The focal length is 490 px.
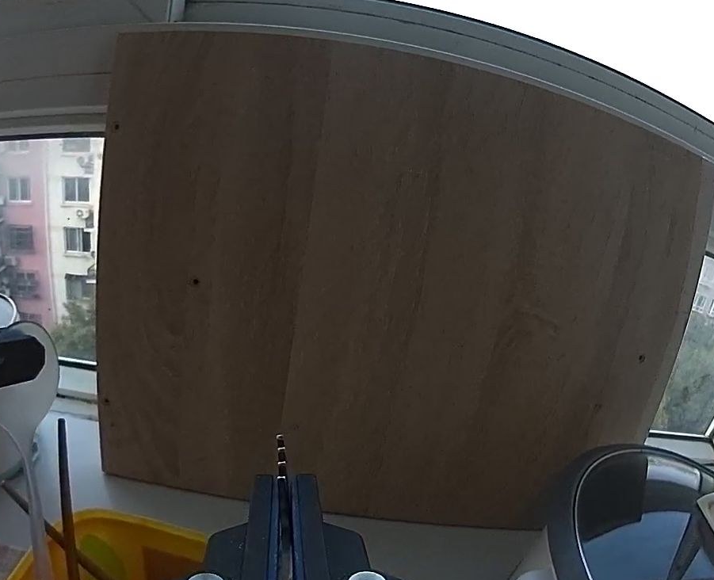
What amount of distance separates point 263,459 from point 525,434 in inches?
9.65

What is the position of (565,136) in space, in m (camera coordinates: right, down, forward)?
(0.175, -0.131, 0.367)

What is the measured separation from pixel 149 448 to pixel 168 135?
0.921ft

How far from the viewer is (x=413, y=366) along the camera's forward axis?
0.402 metres

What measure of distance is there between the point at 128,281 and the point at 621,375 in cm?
45.5

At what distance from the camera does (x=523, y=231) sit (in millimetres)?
383

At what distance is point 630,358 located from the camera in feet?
1.359

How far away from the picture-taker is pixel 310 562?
80mm

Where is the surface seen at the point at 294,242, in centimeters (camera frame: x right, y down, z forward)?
(-4.8, -3.7, 37.4)

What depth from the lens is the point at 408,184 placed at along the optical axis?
1.212 ft

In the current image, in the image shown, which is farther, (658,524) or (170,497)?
(170,497)

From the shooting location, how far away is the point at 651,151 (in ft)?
1.225

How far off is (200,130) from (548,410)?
383mm

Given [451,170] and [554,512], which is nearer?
[554,512]

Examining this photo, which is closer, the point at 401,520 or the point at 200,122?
the point at 200,122

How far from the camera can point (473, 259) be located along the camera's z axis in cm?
38.5

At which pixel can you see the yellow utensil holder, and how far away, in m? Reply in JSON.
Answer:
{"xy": [135, 541], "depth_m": 0.227}

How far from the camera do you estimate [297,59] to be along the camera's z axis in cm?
34.3
